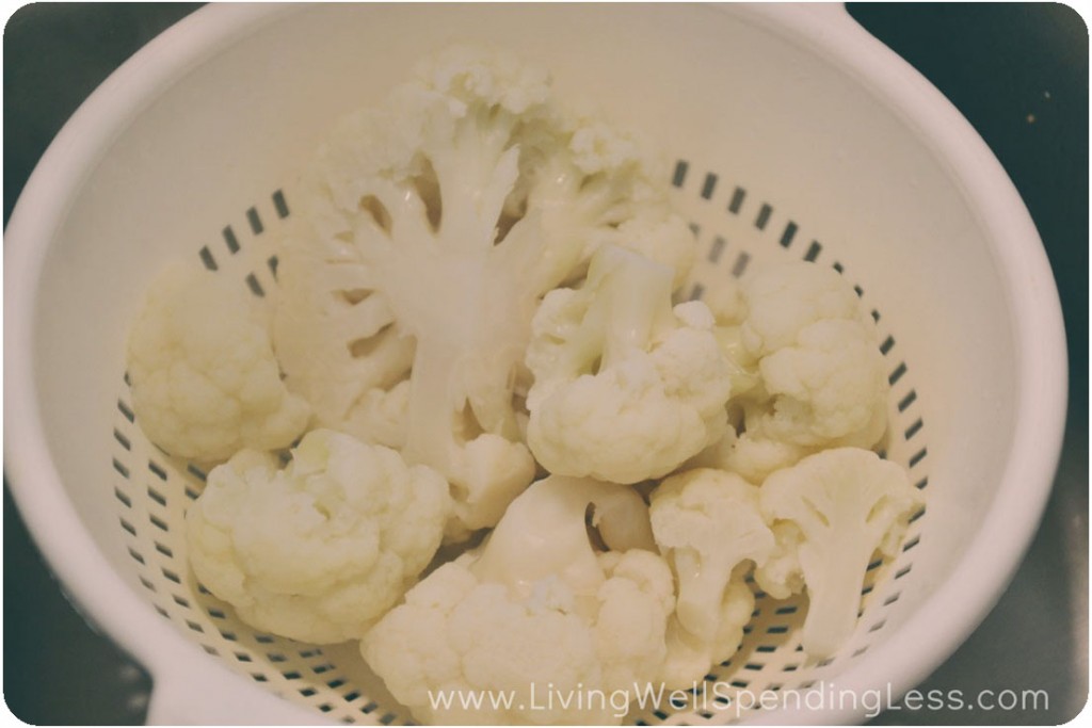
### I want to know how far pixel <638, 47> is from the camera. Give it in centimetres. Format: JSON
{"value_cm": 49.2}

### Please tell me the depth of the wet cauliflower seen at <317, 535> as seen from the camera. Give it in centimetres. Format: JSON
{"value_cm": 42.6}

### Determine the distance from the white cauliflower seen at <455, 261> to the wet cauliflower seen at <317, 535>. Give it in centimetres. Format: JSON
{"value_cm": 8.8}

